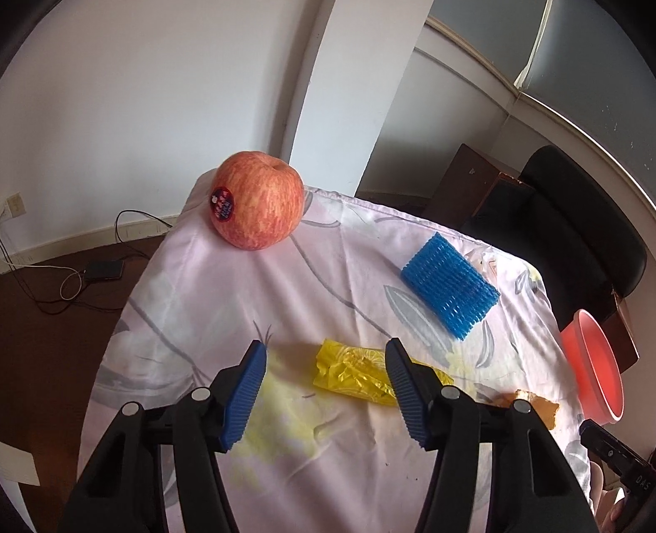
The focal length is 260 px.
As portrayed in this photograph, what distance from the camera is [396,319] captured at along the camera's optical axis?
205 mm

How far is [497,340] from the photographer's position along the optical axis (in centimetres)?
22.3

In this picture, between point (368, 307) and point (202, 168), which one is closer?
point (368, 307)

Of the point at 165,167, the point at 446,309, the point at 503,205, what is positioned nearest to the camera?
the point at 446,309

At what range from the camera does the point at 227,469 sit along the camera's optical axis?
98 millimetres

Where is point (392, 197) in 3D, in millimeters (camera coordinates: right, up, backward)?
(339, 366, -1290)

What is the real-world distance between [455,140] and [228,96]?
1127 mm

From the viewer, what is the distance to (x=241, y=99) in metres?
0.592

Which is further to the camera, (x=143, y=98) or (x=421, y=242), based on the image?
(x=143, y=98)

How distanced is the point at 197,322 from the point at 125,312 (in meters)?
0.056

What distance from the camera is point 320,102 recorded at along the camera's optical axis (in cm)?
59.0

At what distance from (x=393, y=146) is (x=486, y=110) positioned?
0.640 m

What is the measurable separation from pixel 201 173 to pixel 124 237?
1.325 ft

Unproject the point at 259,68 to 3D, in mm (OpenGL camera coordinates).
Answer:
(-185, 550, -535)

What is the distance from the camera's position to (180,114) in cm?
54.6

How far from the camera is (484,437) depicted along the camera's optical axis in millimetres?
58

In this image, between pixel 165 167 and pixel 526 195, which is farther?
pixel 526 195

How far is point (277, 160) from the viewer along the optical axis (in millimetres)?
204

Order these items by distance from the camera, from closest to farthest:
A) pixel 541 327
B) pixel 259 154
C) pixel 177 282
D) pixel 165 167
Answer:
pixel 177 282 → pixel 259 154 → pixel 541 327 → pixel 165 167

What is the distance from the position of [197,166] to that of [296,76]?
0.411m

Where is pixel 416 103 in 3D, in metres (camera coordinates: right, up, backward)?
(0.378, 0.712, -0.901)

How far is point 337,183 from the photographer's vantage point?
0.832 meters

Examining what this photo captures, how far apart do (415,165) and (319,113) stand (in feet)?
2.467
